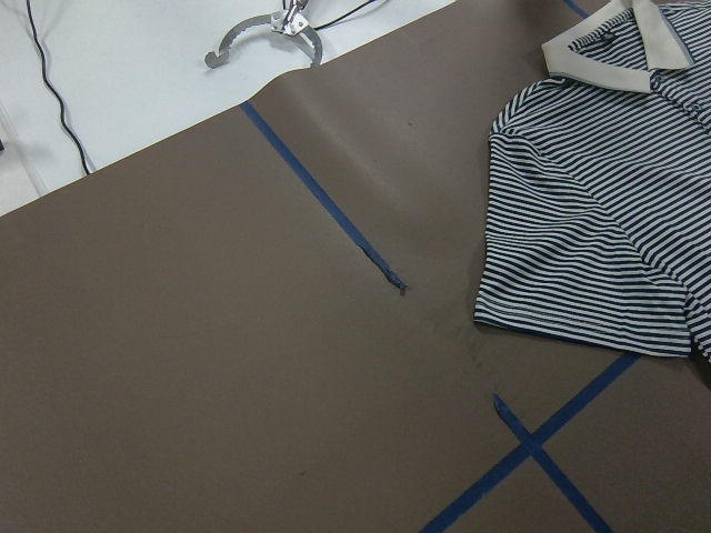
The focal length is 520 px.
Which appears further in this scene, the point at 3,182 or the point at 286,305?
the point at 3,182

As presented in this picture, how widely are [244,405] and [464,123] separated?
338 mm

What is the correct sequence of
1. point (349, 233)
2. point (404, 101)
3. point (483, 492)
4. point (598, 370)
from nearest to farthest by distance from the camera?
point (483, 492) < point (598, 370) < point (349, 233) < point (404, 101)

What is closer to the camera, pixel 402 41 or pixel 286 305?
pixel 286 305

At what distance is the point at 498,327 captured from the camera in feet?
1.36

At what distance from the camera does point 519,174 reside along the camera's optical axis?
0.49 meters

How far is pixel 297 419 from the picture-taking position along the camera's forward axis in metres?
0.38

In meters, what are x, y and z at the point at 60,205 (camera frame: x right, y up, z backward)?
(-0.258, 0.056, -0.451)

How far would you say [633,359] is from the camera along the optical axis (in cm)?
40.6

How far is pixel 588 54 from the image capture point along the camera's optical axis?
56.3cm

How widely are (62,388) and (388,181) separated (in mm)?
314

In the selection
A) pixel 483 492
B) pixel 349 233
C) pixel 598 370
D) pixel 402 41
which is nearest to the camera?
pixel 483 492

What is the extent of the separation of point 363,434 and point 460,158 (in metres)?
0.27

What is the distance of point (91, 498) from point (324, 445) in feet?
0.53

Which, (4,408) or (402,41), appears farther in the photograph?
(402,41)

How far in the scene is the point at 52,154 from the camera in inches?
23.76

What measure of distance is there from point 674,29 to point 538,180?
0.972 feet

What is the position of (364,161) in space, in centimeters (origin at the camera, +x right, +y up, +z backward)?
(0.8, 10.2, -48.6)

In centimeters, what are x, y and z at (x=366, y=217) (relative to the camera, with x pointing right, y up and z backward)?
(0.9, 4.7, -45.8)

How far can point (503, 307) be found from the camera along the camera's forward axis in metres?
0.42

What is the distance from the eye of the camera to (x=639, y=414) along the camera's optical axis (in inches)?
15.18

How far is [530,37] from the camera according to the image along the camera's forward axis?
57.7 centimetres

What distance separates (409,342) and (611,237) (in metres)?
0.21
